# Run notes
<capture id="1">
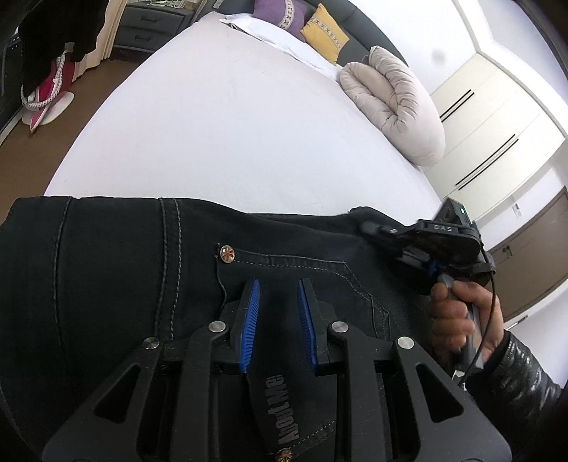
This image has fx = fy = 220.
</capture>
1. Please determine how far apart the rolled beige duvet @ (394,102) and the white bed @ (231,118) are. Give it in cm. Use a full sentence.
The rolled beige duvet @ (394,102) and the white bed @ (231,118) are 115.2 cm apart.
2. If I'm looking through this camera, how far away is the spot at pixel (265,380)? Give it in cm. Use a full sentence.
From the viewpoint of this photo, the spot at pixel (265,380) is 9.7 cm away.
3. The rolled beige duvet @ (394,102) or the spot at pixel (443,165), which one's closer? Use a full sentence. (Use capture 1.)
Between the spot at pixel (443,165) and the rolled beige duvet @ (394,102), the one more in the foreground is the rolled beige duvet @ (394,102).
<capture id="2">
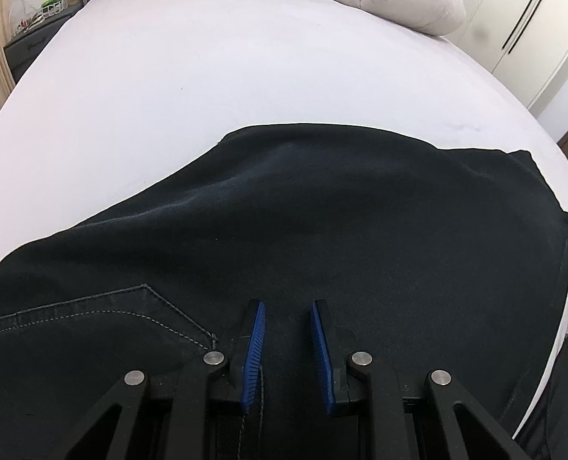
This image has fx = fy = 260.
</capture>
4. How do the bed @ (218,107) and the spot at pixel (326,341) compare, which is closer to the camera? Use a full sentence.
When the bed @ (218,107) and the spot at pixel (326,341) are compared by distance to the camera, the closer is the spot at pixel (326,341).
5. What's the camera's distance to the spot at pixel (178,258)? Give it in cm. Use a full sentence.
The distance from the camera to the spot at pixel (178,258) is 12.7 cm.
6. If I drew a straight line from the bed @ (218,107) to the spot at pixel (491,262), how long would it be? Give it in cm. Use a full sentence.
Measured in 3D, the distance from the bed @ (218,107) to the spot at pixel (491,262) is 29.4 cm.
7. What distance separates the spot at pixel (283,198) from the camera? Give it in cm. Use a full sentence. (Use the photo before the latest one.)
The camera sees the spot at pixel (283,198) at a depth of 24.3 cm.
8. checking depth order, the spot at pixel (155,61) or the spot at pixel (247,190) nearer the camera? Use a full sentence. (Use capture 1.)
The nearer to the camera, of the spot at pixel (155,61) and the spot at pixel (247,190), is the spot at pixel (247,190).
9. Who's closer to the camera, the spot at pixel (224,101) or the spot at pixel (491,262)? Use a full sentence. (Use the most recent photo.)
Measured from the camera, the closer of the spot at pixel (224,101) and the spot at pixel (491,262) is the spot at pixel (491,262).
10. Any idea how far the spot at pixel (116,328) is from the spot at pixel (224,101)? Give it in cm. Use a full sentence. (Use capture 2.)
The distance separating the spot at pixel (116,328) and the spot at pixel (224,101) is roughly 24.5 cm.
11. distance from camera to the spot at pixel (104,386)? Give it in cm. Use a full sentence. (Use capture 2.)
Looking through the camera, the spot at pixel (104,386) is about 8.7 cm away.
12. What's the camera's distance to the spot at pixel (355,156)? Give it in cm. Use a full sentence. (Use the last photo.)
From the lens, the spot at pixel (355,156) is about 18.0 cm away.
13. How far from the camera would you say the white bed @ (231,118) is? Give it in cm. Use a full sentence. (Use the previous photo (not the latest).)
The photo places the white bed @ (231,118) at a depth of 28.1 cm.
